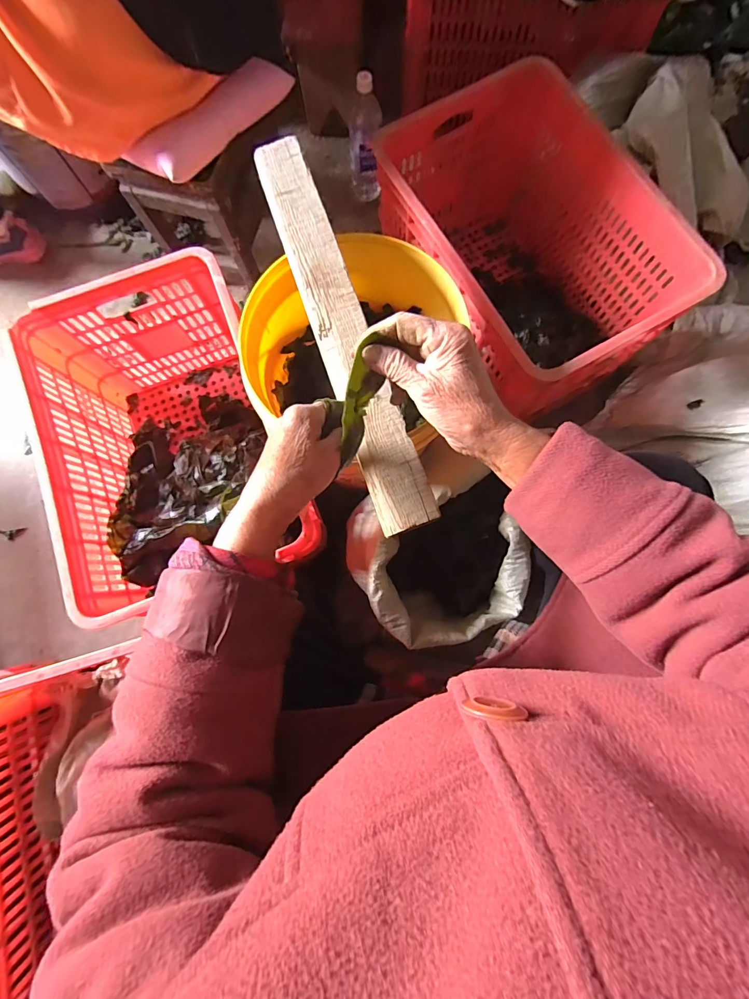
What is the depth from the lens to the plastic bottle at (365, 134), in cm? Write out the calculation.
Edges: (365, 70), (364, 202)
True size across the view ≈ 30.1 cm
Size in pixels = √((365 − 364)² + (202 − 70)²) = 132 px
Focal length ≈ 390 px
Depth = focal length × true size ÷ size in pixels = 390 × 30.1 ÷ 132 = 88.9 cm
